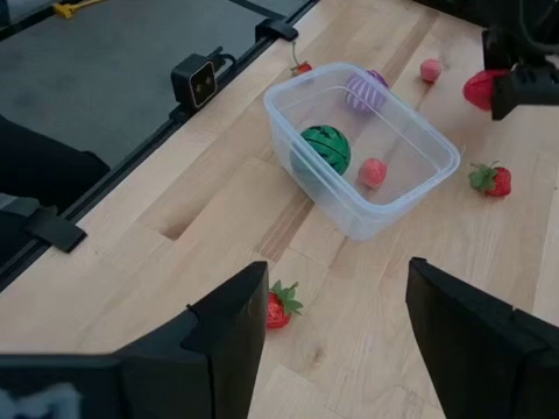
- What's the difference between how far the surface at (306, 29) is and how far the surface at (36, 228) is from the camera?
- 21.5 cm.
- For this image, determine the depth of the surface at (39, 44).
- 177.7 cm.
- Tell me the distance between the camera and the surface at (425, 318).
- 8.9 cm.
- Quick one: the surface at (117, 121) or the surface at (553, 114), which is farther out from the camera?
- The surface at (117, 121).
